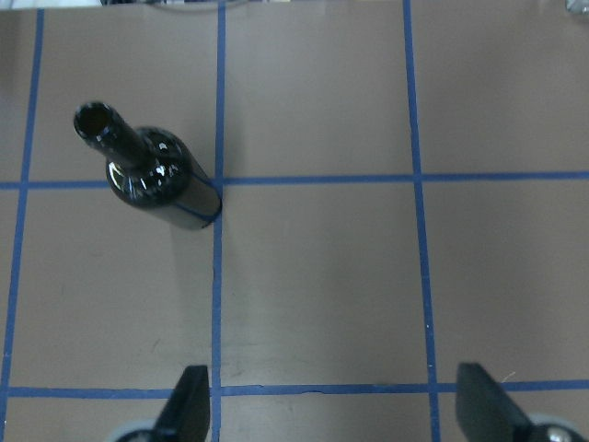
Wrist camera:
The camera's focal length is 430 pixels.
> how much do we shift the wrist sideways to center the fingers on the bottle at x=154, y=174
left: 130 mm
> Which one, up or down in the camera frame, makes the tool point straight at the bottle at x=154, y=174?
up
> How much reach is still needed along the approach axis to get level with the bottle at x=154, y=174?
196 mm
